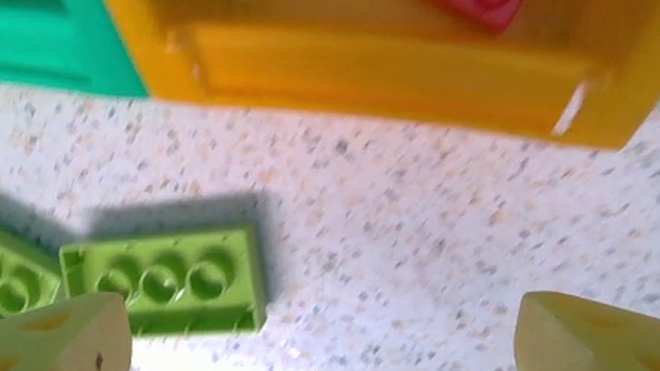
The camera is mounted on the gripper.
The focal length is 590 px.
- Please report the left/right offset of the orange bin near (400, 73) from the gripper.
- right by 0.7 in
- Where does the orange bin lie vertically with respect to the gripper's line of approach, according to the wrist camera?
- up by 0.7 in
